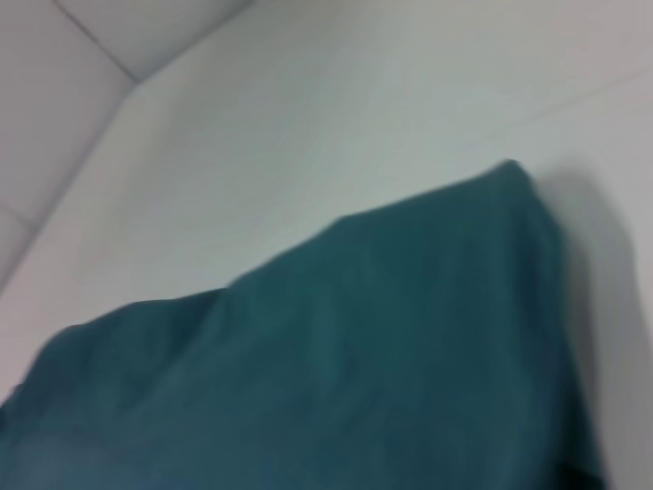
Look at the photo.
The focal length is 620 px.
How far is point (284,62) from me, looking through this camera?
I'd say 0.748 m.
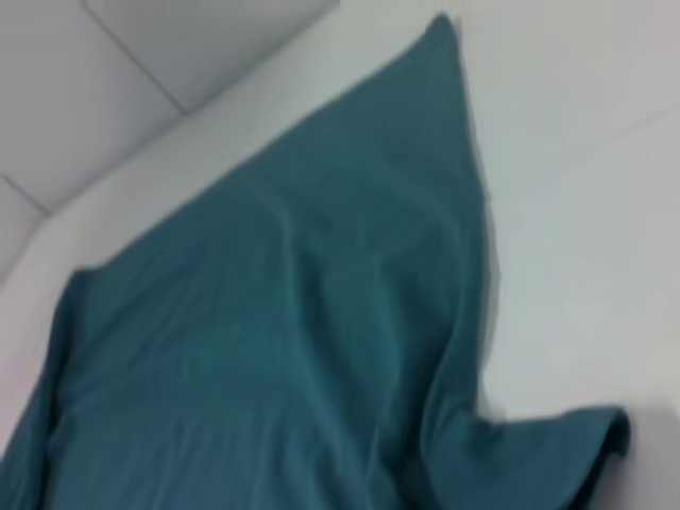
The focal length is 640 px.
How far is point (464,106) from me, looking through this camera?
I'd say 0.487 m.
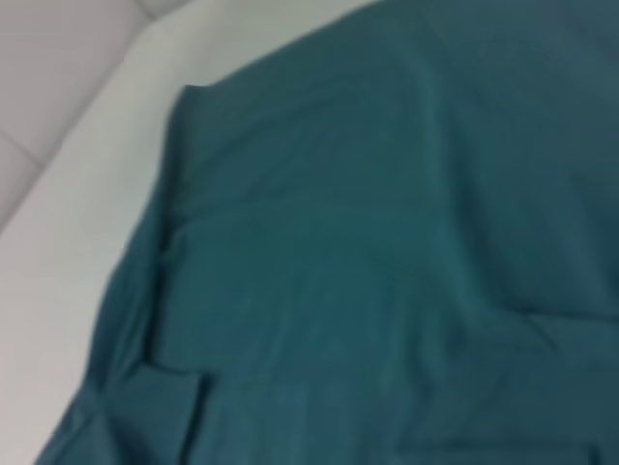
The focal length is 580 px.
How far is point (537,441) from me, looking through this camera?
I'd say 0.247 m.
